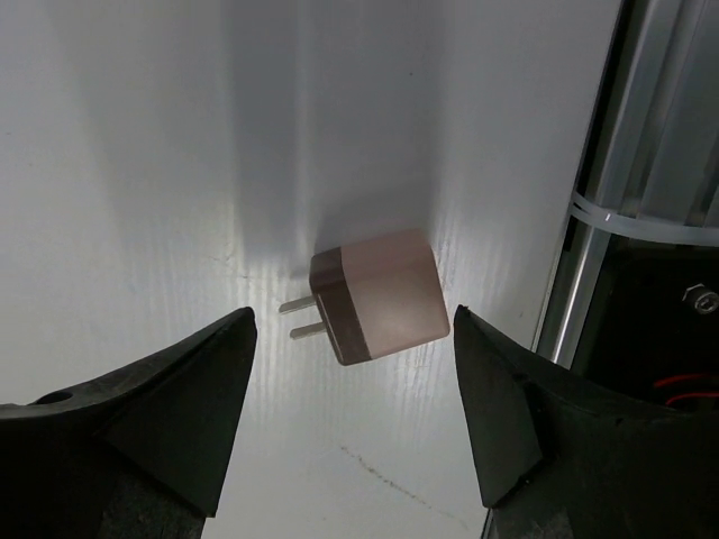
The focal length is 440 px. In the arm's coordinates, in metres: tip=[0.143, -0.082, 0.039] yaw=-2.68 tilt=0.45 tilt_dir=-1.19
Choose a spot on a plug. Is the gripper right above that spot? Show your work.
Plug: pixel (387, 295)
Spot straight below the gripper: (352, 307)
Offset right in the image: about 0.012 m
Offset up in the image: about 0.004 m
Image right, in the arm's axes = (cos(yaw), sin(yaw)) = (cos(-2.68), sin(-2.68)) = (-0.895, -0.445)
Image up, in the arm's axes = (-sin(yaw), cos(yaw)) = (0.445, -0.895)
Move = offset right * image right + offset up * image up = 0.012 * (-0.895, -0.445) + 0.004 * (0.445, -0.895) = (-0.009, -0.009) m
Target = tip + move = (0.143, -0.082) + (-0.009, -0.009) = (0.134, -0.091) m
Distance to move = sqrt((-0.009)^2 + (-0.009)^2) = 0.013 m
Lined up (within 0.02 m)? 0.013 < 0.02, so yes
